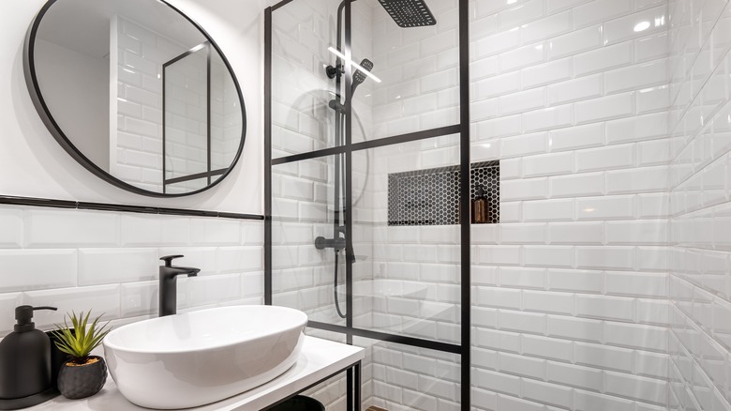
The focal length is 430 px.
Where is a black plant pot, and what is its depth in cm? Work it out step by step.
Pixel: (82, 379)
Edge pixels: (58, 388), (106, 370)
Apparent size = sqrt((106 - 58)**2 + (388 - 370)**2) = 51 px
Physical size ~ 9.5 cm
Distance from the camera = focal length * physical size / apparent size = 430 * 9.5 / 51 = 80.1 cm
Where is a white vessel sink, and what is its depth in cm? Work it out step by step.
Pixel: (203, 355)
Edge pixels: (110, 372), (303, 336)
Apparent size = sqrt((303 - 110)**2 + (372 - 336)**2) = 196 px
Physical size ~ 36.8 cm
Distance from the camera = focal length * physical size / apparent size = 430 * 36.8 / 196 = 80.7 cm
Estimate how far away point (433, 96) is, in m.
1.151
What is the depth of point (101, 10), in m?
1.048
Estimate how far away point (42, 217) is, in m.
0.943
